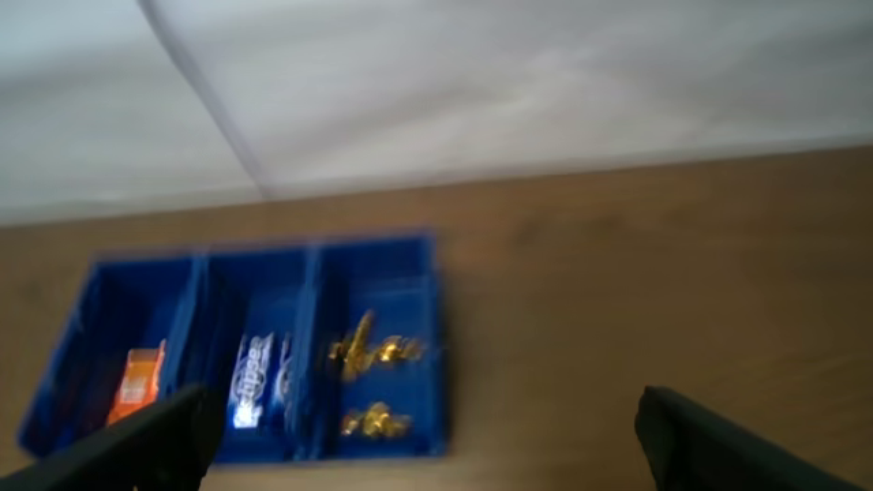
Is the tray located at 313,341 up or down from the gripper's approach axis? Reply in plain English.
In gripper coordinates, pointing straight at the tray located at 313,341 requires the gripper to move down.

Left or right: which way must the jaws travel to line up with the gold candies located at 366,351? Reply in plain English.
With the gripper as reference, the gold candies located at 366,351 sits to the left.

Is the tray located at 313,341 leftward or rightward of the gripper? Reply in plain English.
The lateral correction needed for the tray located at 313,341 is to the left.

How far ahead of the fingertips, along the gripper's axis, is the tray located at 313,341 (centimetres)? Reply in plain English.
The gripper's remaining advance to be level with the tray located at 313,341 is 17.9 centimetres.

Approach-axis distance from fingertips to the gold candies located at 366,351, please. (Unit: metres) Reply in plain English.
Along where the gripper points, the separation between its tips and the gold candies located at 366,351 is 0.230 metres.

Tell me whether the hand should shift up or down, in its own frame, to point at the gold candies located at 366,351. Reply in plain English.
To aim directly at the gold candies located at 366,351, the end effector must shift, in its own frame, down.

